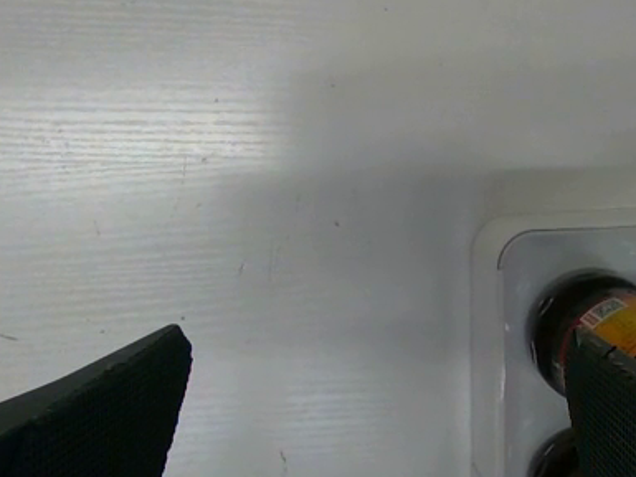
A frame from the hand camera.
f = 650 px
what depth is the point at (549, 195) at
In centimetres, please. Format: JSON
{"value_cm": 31.8}
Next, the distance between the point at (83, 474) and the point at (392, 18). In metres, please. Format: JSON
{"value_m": 0.253}
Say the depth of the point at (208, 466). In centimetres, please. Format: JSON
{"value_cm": 33.5}
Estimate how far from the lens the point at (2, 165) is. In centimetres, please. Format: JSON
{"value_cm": 30.8}
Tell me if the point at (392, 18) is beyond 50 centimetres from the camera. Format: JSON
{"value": false}
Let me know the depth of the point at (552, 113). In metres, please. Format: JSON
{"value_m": 0.311}
